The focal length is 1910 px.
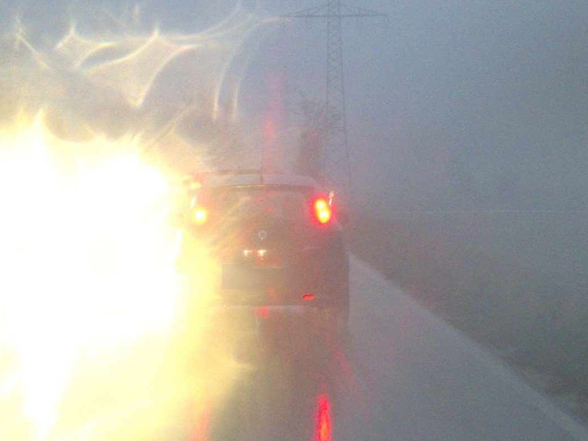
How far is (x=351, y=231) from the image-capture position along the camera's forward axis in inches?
677

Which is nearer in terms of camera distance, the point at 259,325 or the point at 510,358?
the point at 510,358

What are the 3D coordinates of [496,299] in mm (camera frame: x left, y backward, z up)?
(-2195, -20670, -850)

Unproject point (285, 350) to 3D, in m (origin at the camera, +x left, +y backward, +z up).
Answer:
(0.08, -17.09, -1.15)

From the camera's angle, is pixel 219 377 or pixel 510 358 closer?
pixel 510 358

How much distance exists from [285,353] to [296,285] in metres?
0.61

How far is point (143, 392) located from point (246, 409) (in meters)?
0.95

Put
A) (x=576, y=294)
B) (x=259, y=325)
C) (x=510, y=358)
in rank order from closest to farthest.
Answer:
1. (x=510, y=358)
2. (x=259, y=325)
3. (x=576, y=294)

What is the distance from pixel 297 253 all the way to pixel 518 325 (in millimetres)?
2202

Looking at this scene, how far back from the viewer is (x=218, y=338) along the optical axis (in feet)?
56.2

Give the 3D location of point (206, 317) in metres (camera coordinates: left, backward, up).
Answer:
(0.78, -17.03, -0.86)

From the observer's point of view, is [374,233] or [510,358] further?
[374,233]

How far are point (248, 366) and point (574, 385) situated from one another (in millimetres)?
4660

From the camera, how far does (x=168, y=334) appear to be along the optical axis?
1703 centimetres

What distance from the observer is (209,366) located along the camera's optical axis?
1713 cm

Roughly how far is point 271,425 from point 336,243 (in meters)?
1.71

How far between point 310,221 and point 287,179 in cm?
45

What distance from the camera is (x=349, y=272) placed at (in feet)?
56.1

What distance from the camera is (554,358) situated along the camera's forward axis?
14529 mm

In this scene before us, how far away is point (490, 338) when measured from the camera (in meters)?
17.6

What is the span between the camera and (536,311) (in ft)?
59.5

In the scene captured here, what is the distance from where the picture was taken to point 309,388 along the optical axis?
56.4 ft

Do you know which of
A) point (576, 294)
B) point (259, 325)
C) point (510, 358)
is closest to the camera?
point (510, 358)
